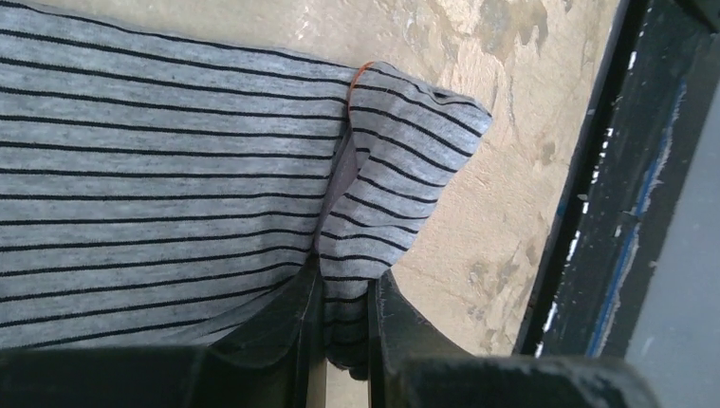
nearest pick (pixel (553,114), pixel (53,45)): pixel (53,45)
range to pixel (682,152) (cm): 28.1
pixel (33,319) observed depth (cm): 11.3
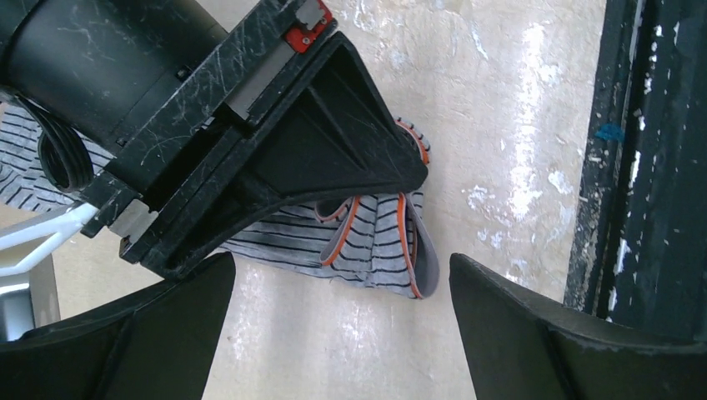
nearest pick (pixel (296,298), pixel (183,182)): pixel (183,182)
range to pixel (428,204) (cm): 20.0
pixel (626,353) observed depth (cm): 5.1
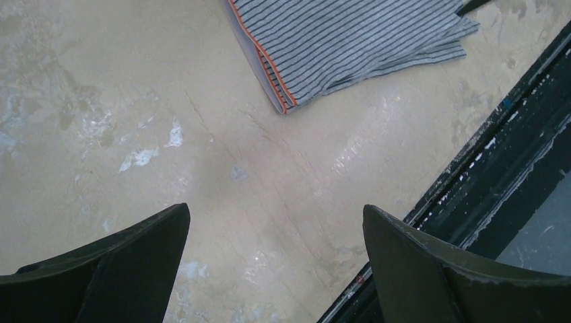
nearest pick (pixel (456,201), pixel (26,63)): pixel (26,63)
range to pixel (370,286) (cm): 33.5
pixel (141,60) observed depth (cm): 27.3
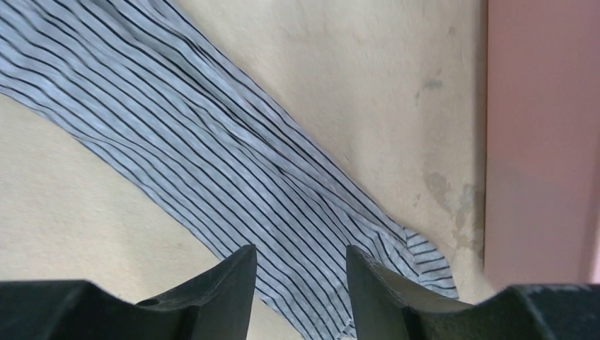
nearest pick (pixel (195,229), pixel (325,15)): pixel (325,15)
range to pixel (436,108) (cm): 17.7
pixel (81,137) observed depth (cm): 16.7
